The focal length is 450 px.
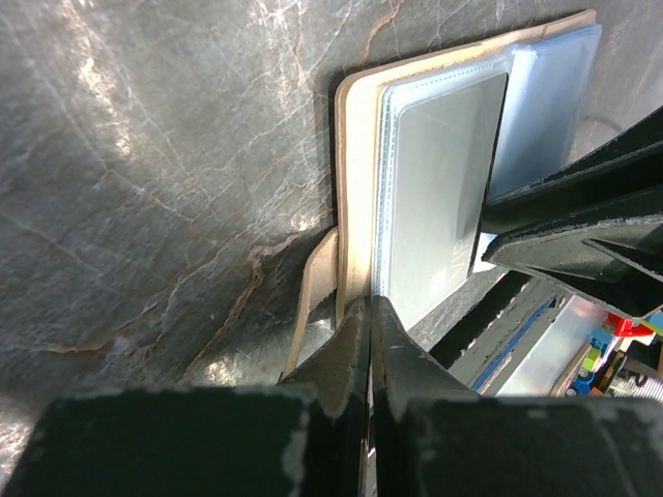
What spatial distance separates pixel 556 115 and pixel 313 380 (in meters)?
0.17

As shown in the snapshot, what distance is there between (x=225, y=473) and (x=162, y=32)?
0.07 m

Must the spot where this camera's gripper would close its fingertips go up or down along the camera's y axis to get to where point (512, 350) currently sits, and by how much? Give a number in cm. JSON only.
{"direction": "down", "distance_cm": 6.1}

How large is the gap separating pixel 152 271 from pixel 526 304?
0.965 ft

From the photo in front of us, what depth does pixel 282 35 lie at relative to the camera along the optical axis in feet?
0.30

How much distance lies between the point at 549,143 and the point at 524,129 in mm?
32

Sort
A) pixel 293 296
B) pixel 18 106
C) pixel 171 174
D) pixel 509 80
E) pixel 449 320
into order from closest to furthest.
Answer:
pixel 18 106 < pixel 171 174 < pixel 293 296 < pixel 509 80 < pixel 449 320

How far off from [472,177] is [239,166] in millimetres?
92

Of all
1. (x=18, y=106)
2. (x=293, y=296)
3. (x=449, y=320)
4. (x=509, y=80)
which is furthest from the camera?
(x=449, y=320)

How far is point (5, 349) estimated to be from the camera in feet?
0.26

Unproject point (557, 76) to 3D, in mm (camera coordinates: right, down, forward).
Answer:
(91, -69, 171)

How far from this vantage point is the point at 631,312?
0.18 metres

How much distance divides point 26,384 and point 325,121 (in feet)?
0.26

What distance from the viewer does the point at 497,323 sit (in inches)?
11.24

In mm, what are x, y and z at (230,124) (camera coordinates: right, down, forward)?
(-20, -24, 91)

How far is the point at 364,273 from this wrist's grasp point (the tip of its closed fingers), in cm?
1.6

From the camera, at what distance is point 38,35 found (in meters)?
0.07

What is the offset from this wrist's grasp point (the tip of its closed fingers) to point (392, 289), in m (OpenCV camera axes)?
(0.007, -0.005, 0.002)

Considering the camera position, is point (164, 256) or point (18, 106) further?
point (164, 256)

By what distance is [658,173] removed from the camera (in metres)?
0.16

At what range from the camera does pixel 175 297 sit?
100mm

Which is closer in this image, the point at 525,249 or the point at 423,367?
the point at 423,367

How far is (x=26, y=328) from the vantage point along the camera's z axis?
81 millimetres

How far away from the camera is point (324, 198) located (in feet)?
0.39

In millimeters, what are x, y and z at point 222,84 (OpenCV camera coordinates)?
(-20, -31, 86)

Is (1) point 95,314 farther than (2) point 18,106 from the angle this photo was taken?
Yes

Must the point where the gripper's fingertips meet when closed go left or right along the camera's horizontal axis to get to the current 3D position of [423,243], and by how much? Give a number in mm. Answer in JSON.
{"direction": "right", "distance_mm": 18}
